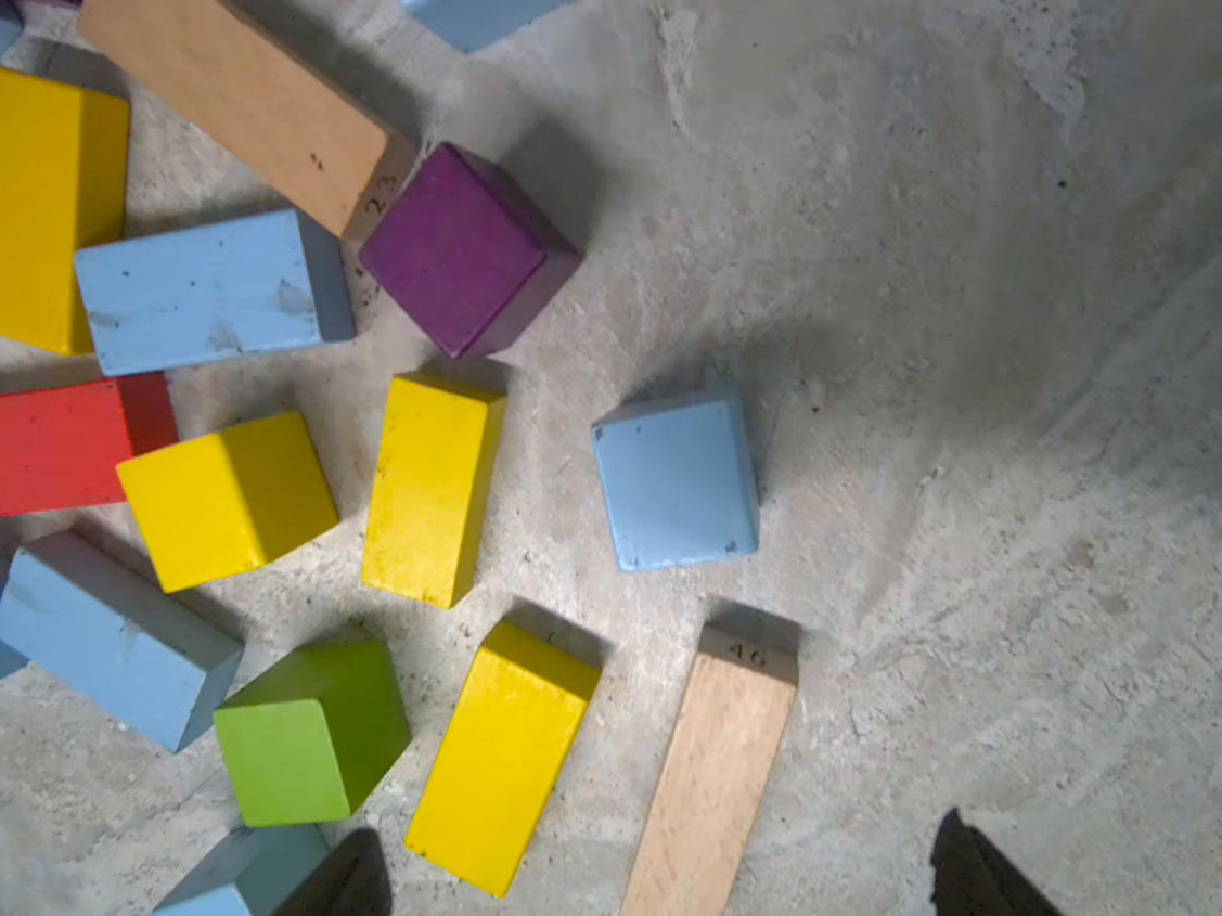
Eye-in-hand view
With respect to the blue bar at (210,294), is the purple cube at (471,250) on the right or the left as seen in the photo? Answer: Right.
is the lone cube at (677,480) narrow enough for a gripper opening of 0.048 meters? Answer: Yes.
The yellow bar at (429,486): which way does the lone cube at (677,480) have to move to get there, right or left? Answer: Left.
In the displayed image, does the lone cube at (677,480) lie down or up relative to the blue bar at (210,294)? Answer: Down.
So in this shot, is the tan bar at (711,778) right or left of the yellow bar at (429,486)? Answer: Right.
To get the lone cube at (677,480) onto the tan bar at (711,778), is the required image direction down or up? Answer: Down.
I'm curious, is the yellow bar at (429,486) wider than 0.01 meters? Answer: Yes.
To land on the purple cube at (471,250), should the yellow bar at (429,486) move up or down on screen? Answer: Up.
